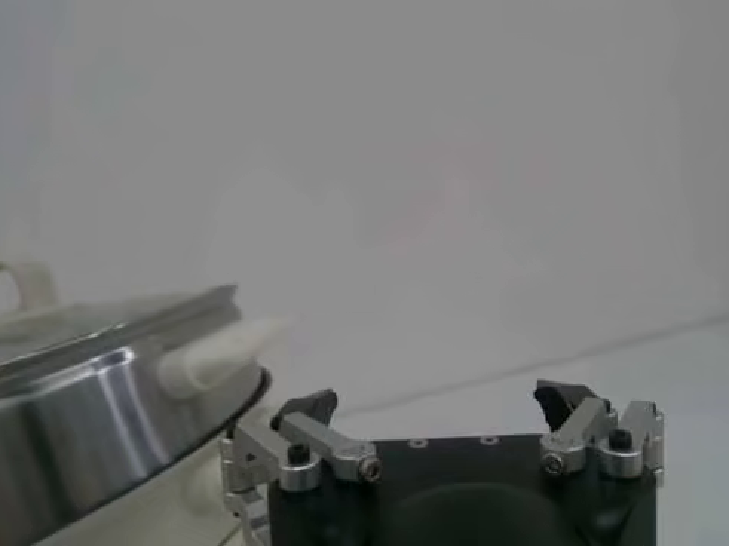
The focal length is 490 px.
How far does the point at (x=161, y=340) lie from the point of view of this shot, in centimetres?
28.5
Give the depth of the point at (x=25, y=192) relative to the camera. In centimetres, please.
70.4
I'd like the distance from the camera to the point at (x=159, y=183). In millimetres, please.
660
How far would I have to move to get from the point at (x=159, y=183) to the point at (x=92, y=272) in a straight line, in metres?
0.161
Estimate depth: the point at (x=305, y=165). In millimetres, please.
612
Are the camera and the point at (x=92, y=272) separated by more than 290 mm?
Yes.
